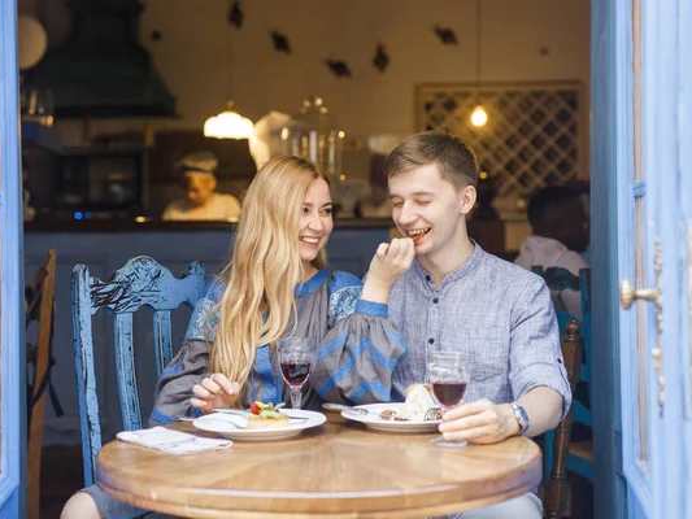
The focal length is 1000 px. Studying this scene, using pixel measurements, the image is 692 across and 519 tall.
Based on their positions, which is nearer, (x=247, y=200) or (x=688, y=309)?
(x=688, y=309)

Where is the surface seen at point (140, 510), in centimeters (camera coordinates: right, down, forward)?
(-35, 43, 170)

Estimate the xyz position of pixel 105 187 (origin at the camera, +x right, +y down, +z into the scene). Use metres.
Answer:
(-1.56, -0.47, 6.51)

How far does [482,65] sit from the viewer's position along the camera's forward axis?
6.84 m

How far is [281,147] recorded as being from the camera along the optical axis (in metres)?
4.91

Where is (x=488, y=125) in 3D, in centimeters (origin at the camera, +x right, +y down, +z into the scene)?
(97, -91, 682)

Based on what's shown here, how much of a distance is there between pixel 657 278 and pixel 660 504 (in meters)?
0.29

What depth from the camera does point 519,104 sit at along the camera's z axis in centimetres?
683

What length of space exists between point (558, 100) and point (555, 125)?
0.17 metres

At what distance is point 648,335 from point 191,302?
3.40 ft

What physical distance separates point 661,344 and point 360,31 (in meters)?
5.85

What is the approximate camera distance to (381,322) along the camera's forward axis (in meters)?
1.78

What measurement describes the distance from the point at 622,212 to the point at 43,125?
134 inches

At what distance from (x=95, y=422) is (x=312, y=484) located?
72 centimetres

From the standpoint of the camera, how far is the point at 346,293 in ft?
6.52

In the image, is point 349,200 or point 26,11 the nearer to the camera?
point 349,200

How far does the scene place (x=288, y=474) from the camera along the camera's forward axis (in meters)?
1.27

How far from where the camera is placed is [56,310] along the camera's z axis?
3766 mm

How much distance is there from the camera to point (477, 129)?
6834mm

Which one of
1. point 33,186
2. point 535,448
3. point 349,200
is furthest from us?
point 33,186

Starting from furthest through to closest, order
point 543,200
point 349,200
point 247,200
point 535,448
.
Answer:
point 349,200 > point 543,200 > point 247,200 > point 535,448

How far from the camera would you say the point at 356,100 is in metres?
6.87
